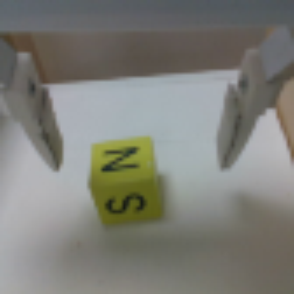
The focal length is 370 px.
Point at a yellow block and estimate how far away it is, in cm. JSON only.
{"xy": [131, 180], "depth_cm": 19.1}
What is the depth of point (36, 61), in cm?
37.6
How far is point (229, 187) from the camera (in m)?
0.23
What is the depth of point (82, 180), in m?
0.25
